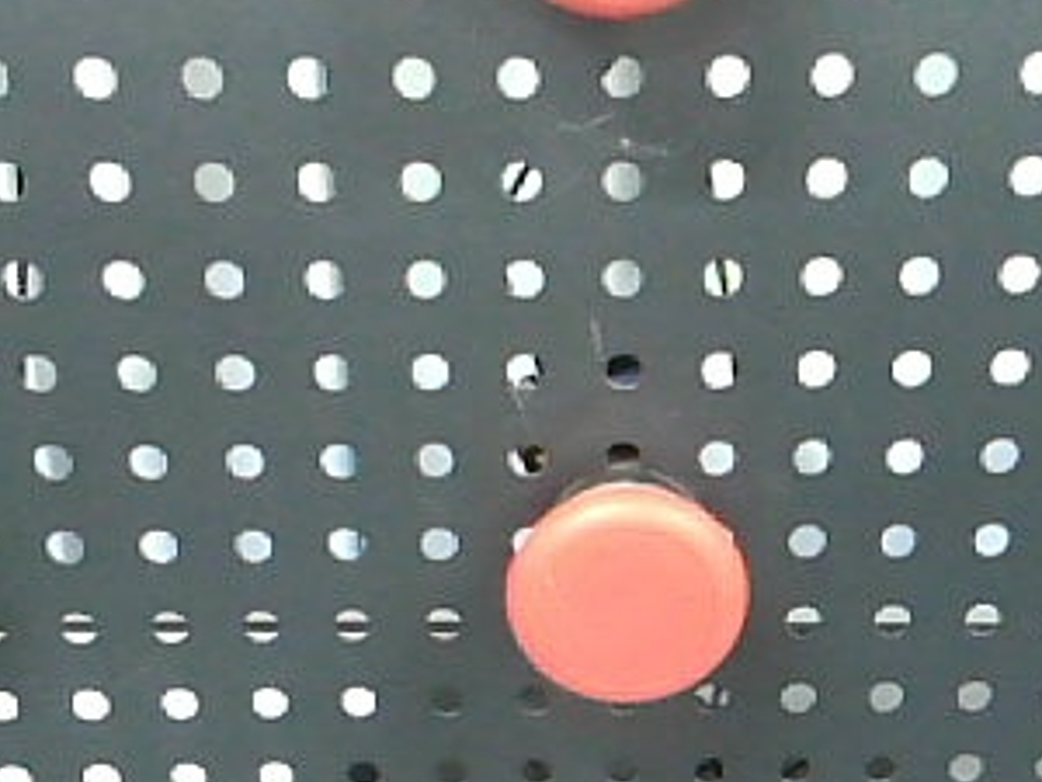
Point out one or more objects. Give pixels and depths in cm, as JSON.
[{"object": "black perforated pegboard panel", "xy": [258, 620], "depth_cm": 29.8}]
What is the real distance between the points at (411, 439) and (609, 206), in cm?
5.1
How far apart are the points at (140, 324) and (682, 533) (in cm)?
9.3
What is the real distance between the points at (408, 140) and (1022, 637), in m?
0.14
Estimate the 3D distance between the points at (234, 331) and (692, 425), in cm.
7.6
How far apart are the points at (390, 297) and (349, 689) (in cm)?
7.4
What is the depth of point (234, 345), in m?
0.28
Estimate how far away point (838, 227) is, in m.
0.27
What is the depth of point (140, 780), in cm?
31.2
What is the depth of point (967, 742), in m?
0.31
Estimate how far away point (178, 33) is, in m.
0.26
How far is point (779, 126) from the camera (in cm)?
26.1
